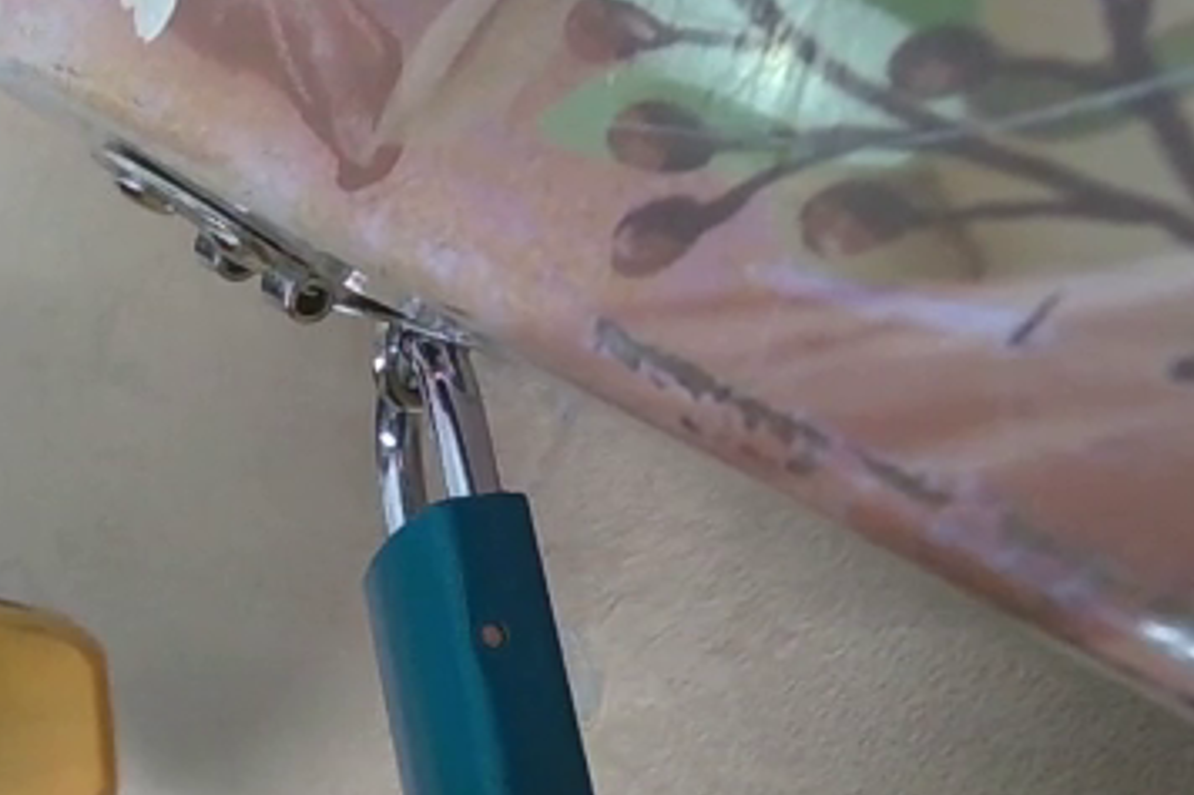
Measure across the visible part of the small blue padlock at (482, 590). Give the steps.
Real size ≈ 1.3 cm
Opposite edges: (371, 614), (545, 578)
Size in pixels = √((545 - 371)² + (614 - 578)²) = 178 px
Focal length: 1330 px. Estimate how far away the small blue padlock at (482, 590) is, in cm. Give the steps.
Depth = focal length · real size / size in pixels = 1330 · 1.3 / 178 = 9.7 cm
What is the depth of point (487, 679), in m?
0.09
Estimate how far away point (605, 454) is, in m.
0.16
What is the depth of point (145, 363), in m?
0.25
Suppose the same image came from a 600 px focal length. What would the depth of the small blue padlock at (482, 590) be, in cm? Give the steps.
Depth = focal length · real size / size in pixels = 600 · 1.3 / 178 = 4.4 cm
